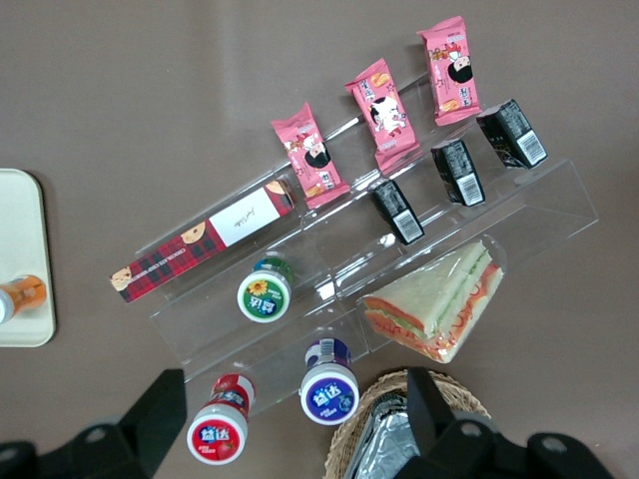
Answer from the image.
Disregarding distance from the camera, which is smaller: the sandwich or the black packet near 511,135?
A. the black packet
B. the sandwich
A
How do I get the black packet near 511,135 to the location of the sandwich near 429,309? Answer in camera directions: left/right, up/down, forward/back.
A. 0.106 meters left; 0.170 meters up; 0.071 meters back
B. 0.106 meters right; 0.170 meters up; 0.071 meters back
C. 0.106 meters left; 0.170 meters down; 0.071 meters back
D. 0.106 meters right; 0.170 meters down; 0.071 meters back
C
